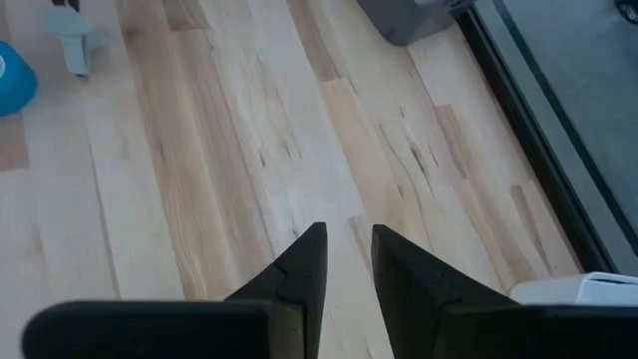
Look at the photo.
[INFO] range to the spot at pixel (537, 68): 44.7 centimetres
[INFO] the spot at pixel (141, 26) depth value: 32.2 centimetres
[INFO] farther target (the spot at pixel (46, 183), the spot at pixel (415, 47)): The spot at pixel (415, 47)
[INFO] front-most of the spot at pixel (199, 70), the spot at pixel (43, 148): The spot at pixel (43, 148)
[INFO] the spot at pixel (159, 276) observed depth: 26.0 centimetres
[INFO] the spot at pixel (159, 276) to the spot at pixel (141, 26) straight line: 24.5 centimetres
